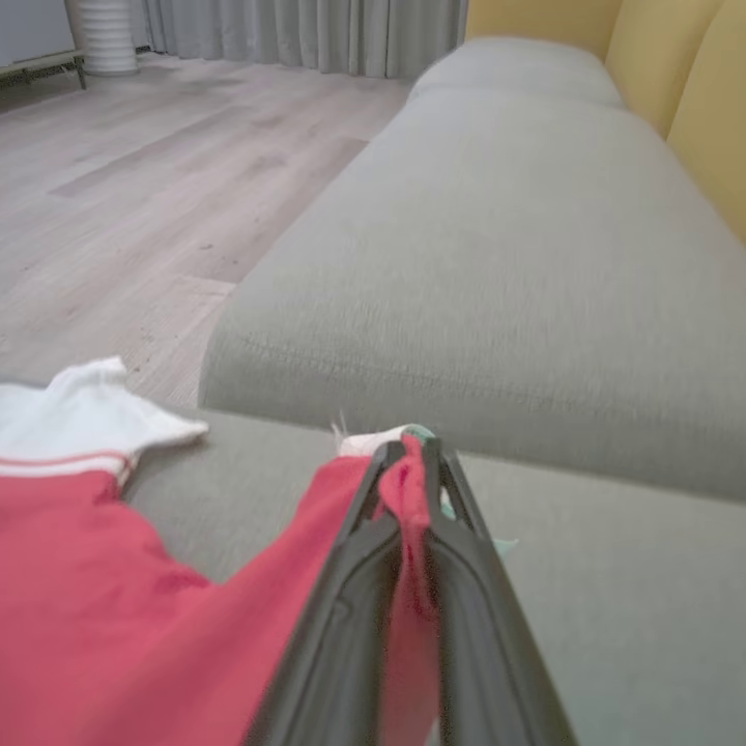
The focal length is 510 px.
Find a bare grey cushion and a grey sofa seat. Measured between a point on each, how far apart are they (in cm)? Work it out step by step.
Bare grey cushion: pixel (482, 65), depth: about 144.0 cm
Grey sofa seat: pixel (510, 293), depth: about 44.7 cm
Difference in the image plane: about 89.7 cm
Depth difference = 144.0 - 44.7 = 99.3 cm
Straight-line distance = sqrt(difference in the image plane^2 + depth difference^2) = sqrt(89.7^2 + 99.3^2) = 133.8 cm
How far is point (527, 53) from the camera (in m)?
1.66
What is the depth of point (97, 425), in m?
0.28
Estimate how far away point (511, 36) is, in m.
2.03
